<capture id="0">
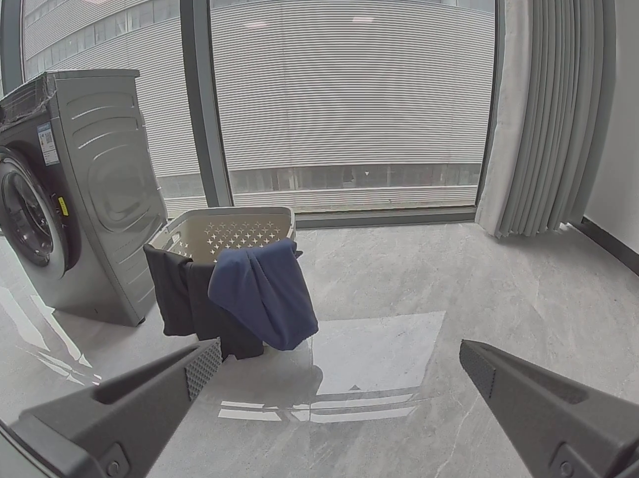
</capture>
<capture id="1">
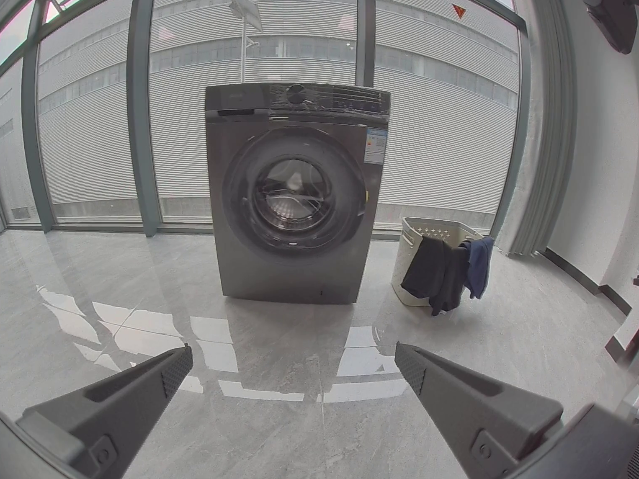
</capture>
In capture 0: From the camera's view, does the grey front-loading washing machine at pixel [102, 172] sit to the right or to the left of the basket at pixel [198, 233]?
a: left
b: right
a
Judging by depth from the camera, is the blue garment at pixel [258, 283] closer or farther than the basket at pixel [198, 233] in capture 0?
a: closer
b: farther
a
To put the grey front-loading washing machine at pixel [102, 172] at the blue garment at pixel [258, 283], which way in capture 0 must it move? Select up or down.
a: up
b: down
b
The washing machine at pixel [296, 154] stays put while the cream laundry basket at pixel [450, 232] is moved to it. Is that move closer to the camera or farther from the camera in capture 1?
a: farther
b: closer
b
